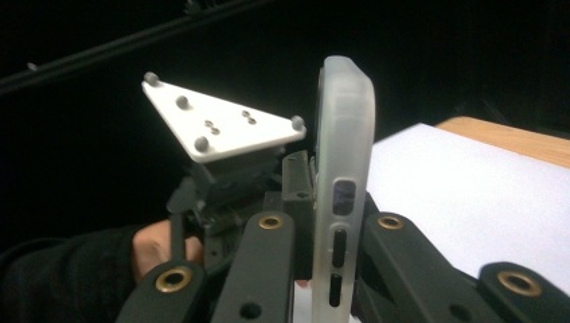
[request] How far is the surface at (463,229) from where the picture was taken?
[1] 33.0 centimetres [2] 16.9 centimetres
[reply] 1
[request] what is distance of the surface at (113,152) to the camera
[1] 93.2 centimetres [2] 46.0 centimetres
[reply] 1
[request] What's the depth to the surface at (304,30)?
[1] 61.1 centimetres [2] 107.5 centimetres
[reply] 2
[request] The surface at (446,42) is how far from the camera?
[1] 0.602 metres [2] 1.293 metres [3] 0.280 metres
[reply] 2
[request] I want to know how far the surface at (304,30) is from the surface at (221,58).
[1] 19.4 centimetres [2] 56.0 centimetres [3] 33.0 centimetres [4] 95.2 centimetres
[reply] 3
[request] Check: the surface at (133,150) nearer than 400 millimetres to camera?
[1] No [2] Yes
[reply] 1
